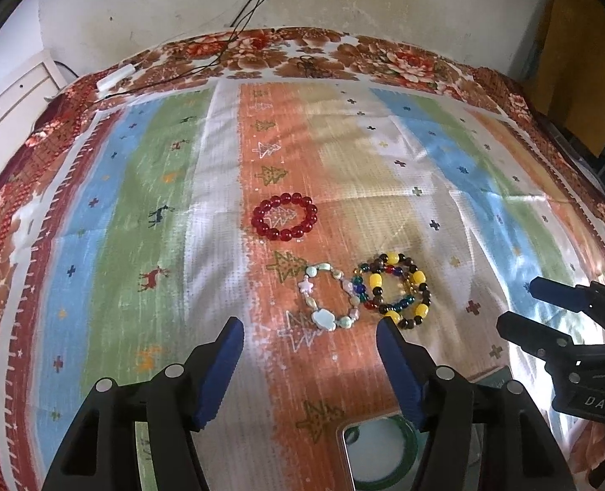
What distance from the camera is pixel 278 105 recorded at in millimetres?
442

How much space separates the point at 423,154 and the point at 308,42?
598mm

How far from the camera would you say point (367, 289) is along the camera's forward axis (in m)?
0.245

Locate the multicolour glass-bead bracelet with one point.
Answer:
[393,292]

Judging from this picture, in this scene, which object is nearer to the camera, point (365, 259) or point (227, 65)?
point (365, 259)

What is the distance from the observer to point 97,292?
21.1cm

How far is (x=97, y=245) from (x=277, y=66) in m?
0.619

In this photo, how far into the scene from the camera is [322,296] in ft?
0.777

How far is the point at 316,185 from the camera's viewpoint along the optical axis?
0.321 metres

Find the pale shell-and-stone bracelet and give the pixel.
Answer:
(332, 297)

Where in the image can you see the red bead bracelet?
(284, 223)

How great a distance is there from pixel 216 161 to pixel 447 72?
875 mm

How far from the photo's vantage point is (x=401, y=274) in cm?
25.5

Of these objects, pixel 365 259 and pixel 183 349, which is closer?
pixel 183 349

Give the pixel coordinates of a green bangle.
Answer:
(389, 476)

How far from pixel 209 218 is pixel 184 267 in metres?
0.066

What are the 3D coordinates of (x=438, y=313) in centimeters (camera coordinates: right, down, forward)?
(13.9, 6.9, 23.1)

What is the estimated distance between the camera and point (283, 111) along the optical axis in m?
0.430

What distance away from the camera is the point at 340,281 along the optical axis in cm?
24.8

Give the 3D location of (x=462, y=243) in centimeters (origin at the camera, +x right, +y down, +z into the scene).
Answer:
(20.2, -0.5, 28.1)

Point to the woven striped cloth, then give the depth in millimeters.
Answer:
(179, 233), 261 millimeters

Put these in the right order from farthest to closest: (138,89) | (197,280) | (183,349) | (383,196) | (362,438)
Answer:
(138,89), (383,196), (197,280), (183,349), (362,438)
